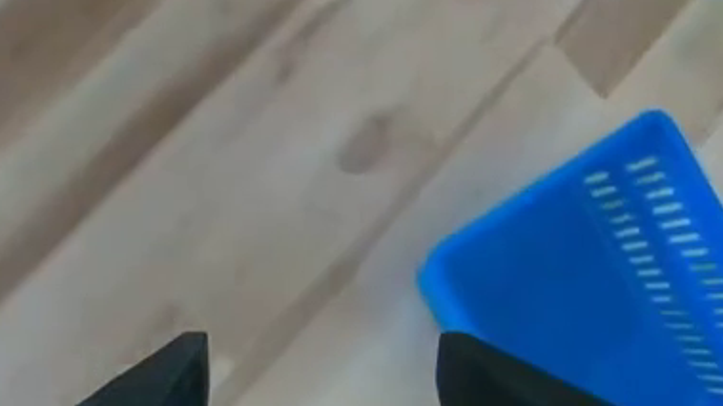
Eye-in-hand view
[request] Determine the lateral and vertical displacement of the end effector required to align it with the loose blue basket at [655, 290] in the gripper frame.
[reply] right 16.2 centimeters and down 5.5 centimeters
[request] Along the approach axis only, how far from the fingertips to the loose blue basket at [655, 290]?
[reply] ~16.2 centimeters
